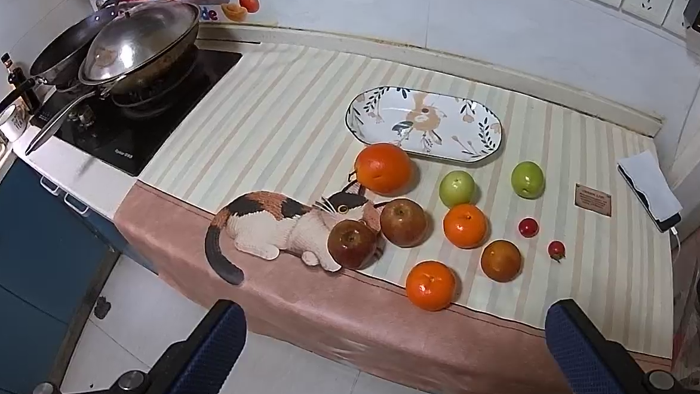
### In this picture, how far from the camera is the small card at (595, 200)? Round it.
57 centimetres

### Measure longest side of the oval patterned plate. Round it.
28 centimetres

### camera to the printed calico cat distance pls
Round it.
54 centimetres

